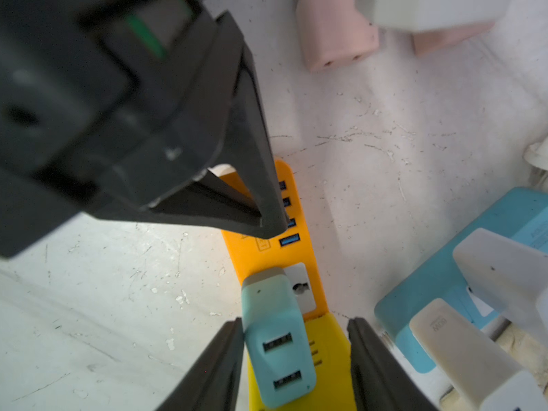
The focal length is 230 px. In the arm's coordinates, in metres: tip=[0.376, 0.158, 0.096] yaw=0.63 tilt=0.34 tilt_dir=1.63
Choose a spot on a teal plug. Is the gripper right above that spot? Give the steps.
Teal plug: at (275, 338)
Where the gripper would land: (293, 325)
Error right in the image ≈ -0.009 m
Error up in the image ≈ -0.005 m
Image right, in the arm's axes = (cos(yaw), sin(yaw)) = (cos(0.63), sin(0.63)) = (0.808, 0.589)
Image up, in the arm's axes = (-sin(yaw), cos(yaw)) = (-0.589, 0.808)
Move = error right · image right + error up · image up = -0.009 · (0.808, 0.589) + (-0.005) · (-0.589, 0.808) = (-0.004, -0.009) m
New position = tip + move = (0.376, 0.158) + (-0.004, -0.009) = (0.372, 0.149) m
Length of the move = √((-0.004)² + (-0.009)²) = 0.010 m
Lined up (within 0.02 m)? 0.010 < 0.02, so yes
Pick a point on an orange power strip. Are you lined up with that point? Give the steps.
Orange power strip: at (242, 255)
Where the gripper would land: (293, 325)
Error right in the image ≈ -0.023 m
Error up in the image ≈ 0.013 m
Image right, in the arm's axes = (cos(yaw), sin(yaw)) = (cos(0.63), sin(0.63)) = (0.808, 0.589)
Image up, in the arm's axes = (-sin(yaw), cos(yaw)) = (-0.589, 0.808)
Move = error right · image right + error up · image up = -0.023 · (0.808, 0.589) + 0.013 · (-0.589, 0.808) = (-0.026, -0.003) m
New position = tip + move = (0.376, 0.158) + (-0.026, -0.003) = (0.350, 0.155) m
Length of the move = √((-0.026)² + (-0.003)²) = 0.026 m
Lined up (within 0.02 m)? 0.026 ≥ 0.02, so no
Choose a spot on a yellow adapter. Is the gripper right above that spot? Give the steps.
Yellow adapter: at (328, 341)
Where the gripper would land: (293, 325)
Error right in the image ≈ 0.023 m
Error up in the image ≈ -0.029 m
Image right, in the arm's axes = (cos(yaw), sin(yaw)) = (cos(0.63), sin(0.63)) = (0.808, 0.589)
Image up, in the arm's axes = (-sin(yaw), cos(yaw)) = (-0.589, 0.808)
Move = error right · image right + error up · image up = 0.023 · (0.808, 0.589) + (-0.029) · (-0.589, 0.808) = (0.036, -0.010) m
New position = tip + move = (0.376, 0.158) + (0.036, -0.010) = (0.412, 0.148) m
Length of the move = √(0.036² + (-0.010)²) = 0.037 m
Lined up (within 0.02 m)? 0.037 ≥ 0.02, so no
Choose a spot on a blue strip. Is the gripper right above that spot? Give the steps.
Blue strip: at (521, 228)
Where the gripper would land: (293, 325)
Error right in the image ≈ 0.172 m
Error up in the image ≈ 0.021 m
Image right, in the arm's axes = (cos(yaw), sin(yaw)) = (cos(0.63), sin(0.63)) = (0.808, 0.589)
Image up, in the arm's axes = (-sin(yaw), cos(yaw)) = (-0.589, 0.808)
Move = error right · image right + error up · image up = 0.172 · (0.808, 0.589) + 0.021 · (-0.589, 0.808) = (0.127, 0.118) m
New position = tip + move = (0.376, 0.158) + (0.127, 0.118) = (0.503, 0.276) m
Length of the move = √(0.127² + 0.118²) = 0.173 m
Lined up (within 0.02 m)? 0.173 ≥ 0.02, so no
